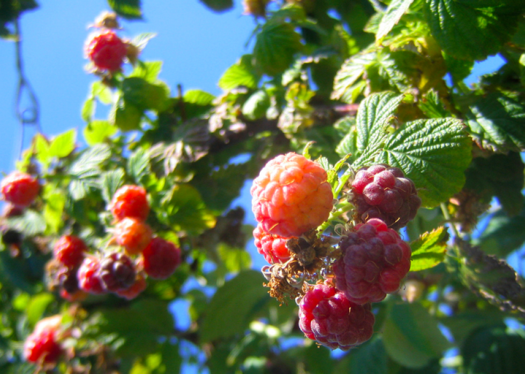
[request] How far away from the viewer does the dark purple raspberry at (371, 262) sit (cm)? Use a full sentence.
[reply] The camera is separated from the dark purple raspberry at (371, 262) by 13.0 cm.
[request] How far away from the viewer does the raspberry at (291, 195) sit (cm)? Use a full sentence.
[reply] The camera is separated from the raspberry at (291, 195) by 13.5 cm.
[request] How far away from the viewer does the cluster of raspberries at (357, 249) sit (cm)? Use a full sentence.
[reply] The camera is separated from the cluster of raspberries at (357, 249) by 13.1 cm.
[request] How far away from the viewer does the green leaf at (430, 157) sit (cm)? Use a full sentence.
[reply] The camera is separated from the green leaf at (430, 157) by 15.9 cm.
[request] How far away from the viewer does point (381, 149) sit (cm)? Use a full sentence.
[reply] The camera is separated from point (381, 149) by 16.2 cm.
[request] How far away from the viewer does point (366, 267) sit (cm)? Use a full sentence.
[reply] The camera is separated from point (366, 267) by 13.0 cm.
